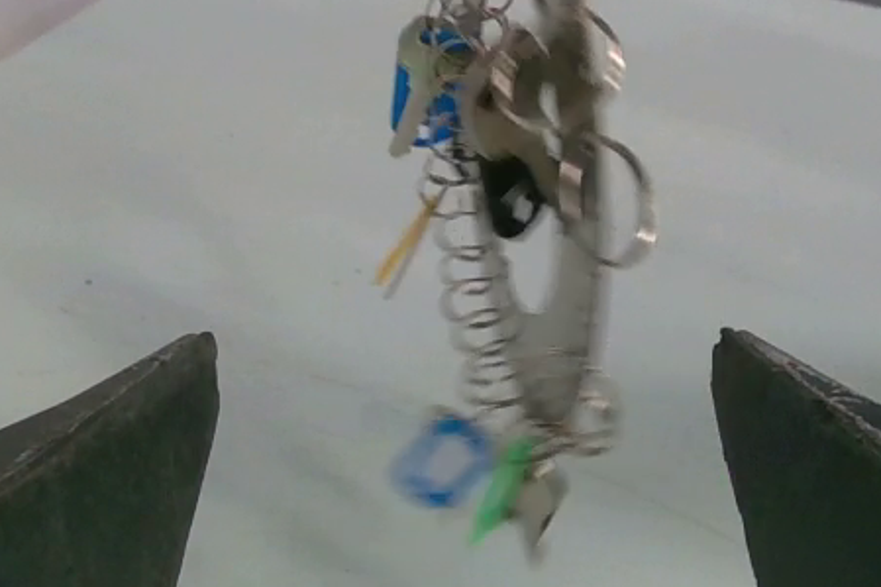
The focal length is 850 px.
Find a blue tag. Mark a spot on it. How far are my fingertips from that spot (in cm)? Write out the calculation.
Where the fingertips would meet: pixel (465, 356), depth ≈ 14.9 cm
Blue tag: pixel (454, 438), depth ≈ 37.0 cm
Ahead = object depth − fingertip depth = 37.0 − 14.9 = 22.1 cm
Right of the fingertips ≈ -0.8 cm
Down from the fingertips ≈ 6.4 cm
Total distance = √(ahead² + right² + down²) = √(22.1² + (-0.8)² + 6.4²) = 23.0 cm
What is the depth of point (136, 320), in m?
0.428
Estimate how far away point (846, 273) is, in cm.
42.8
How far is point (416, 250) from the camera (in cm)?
44.9
